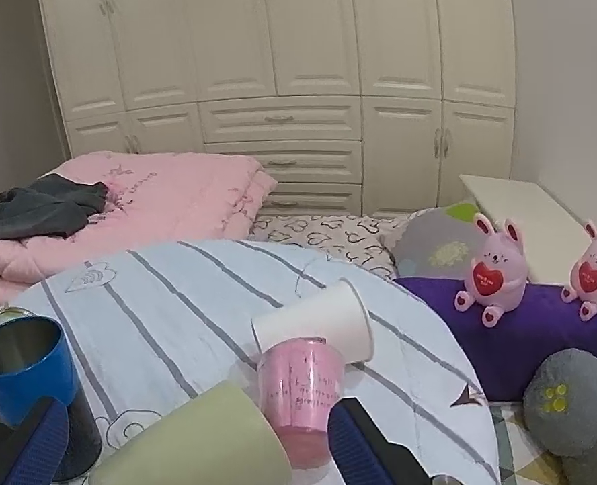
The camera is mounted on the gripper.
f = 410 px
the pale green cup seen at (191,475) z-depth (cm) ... 18.7
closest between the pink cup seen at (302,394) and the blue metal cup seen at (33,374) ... blue metal cup
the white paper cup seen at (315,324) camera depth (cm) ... 31.6
